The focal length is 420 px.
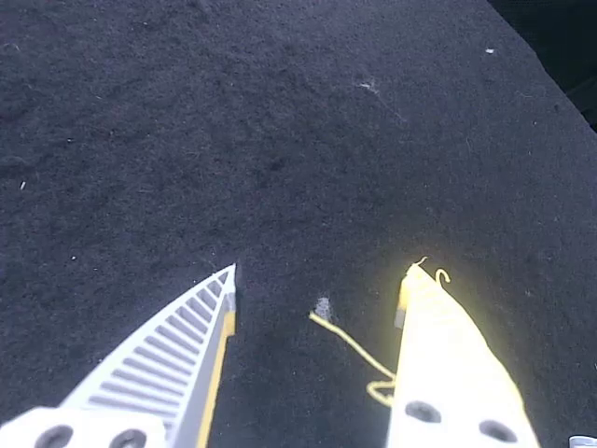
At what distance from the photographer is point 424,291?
4.73 inches

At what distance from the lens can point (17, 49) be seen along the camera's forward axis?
0.190 meters

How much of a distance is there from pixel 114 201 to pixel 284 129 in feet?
0.317

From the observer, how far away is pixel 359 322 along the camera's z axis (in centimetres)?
20.3

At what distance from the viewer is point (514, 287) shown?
25.4 cm

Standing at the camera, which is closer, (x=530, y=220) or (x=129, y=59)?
(x=129, y=59)

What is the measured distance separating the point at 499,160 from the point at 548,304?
101 millimetres

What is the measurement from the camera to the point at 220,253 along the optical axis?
18.9 cm

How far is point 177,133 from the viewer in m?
0.205

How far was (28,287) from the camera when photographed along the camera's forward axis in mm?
156

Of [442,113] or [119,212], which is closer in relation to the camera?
[119,212]

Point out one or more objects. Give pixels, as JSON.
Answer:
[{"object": "thin yellow strand", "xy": [355, 349]}]

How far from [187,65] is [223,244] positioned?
0.327ft

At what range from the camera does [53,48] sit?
198 millimetres

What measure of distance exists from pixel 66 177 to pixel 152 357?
115 millimetres

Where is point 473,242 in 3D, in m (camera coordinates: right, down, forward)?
(0.111, 0.015, 0.254)

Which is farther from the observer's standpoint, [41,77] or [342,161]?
[342,161]

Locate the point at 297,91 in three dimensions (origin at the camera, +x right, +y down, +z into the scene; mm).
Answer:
(6, -73, 246)
